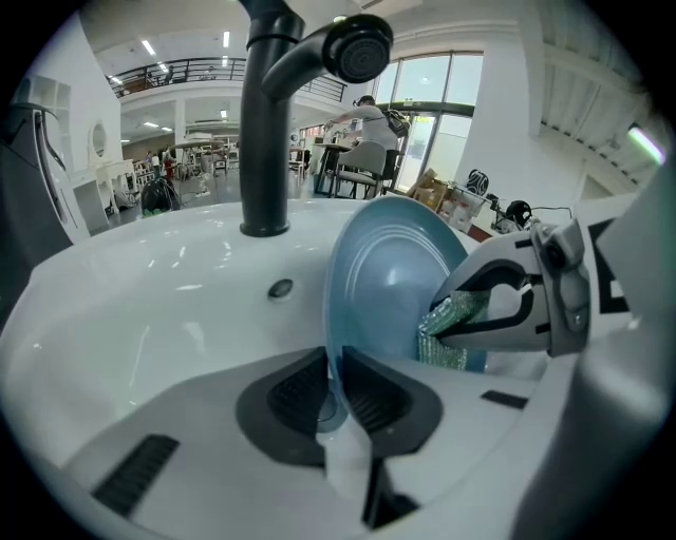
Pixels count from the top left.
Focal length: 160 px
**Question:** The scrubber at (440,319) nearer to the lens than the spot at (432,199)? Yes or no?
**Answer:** yes

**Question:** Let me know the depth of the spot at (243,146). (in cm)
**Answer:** Its depth is about 8.8 centimetres.

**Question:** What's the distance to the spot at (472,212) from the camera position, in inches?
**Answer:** It's roughly 88.9 inches from the lens.

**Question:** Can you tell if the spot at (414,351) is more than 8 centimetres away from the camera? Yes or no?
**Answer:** yes

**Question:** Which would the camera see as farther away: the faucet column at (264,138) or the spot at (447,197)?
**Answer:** The spot at (447,197) is farther.

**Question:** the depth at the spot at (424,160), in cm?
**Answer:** About 320.6 centimetres from the camera.

